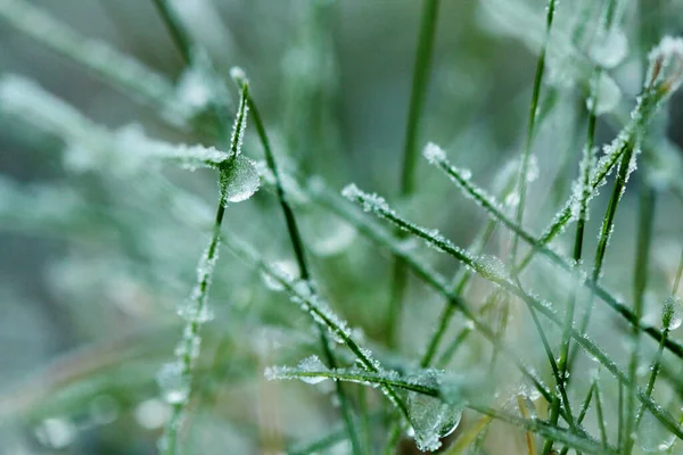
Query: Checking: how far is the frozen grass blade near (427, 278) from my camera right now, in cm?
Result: 8.4 cm
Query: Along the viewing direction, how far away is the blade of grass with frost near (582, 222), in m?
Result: 0.075 m
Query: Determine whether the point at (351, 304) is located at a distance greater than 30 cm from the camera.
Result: No
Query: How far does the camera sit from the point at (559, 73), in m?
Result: 0.090 m
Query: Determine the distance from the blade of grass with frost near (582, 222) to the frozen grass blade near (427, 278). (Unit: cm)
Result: 1.4 cm
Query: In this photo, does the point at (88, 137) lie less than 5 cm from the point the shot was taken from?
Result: No
